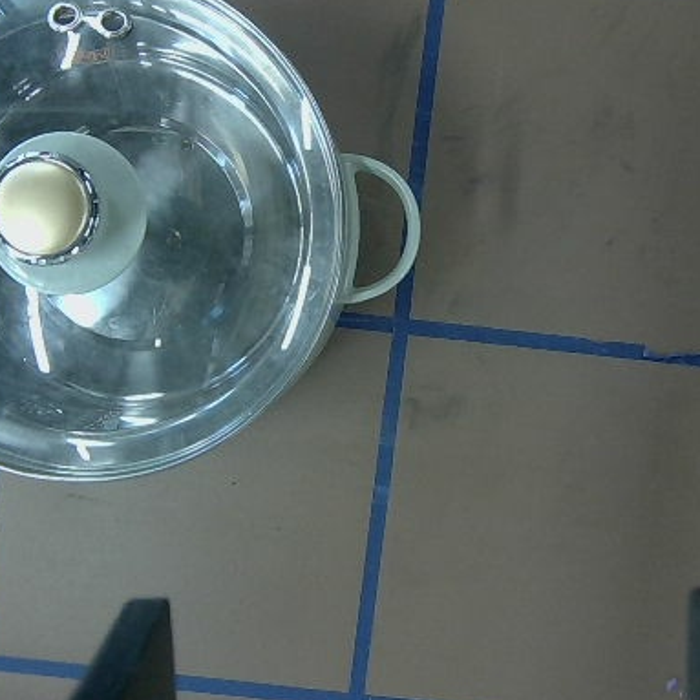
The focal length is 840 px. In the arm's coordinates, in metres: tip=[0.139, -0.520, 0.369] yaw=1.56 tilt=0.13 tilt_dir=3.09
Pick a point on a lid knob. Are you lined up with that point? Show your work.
Lid knob: pixel (41, 201)
Spot straight below the gripper: (379, 409)
Gap right in the picture ≈ -0.134 m
Gap up in the picture ≈ 0.103 m
Picture right, in the arm's axes = (cos(yaw), sin(yaw)) = (cos(1.56), sin(1.56)) = (0.011, 1.000)
Picture up, in the arm's axes = (-sin(yaw), cos(yaw)) = (-1.000, 0.011)
Move = gap right × picture right + gap up × picture up = -0.134 × (0.011, 1.000) + 0.103 × (-1.000, 0.011) = (-0.104, -0.133) m
New position = tip + move = (0.139, -0.520) + (-0.104, -0.133) = (0.035, -0.653) m
Distance to move = √((-0.104)² + (-0.133)²) = 0.169 m
Lined up (within 0.02 m)? 0.169 ≥ 0.02, so no
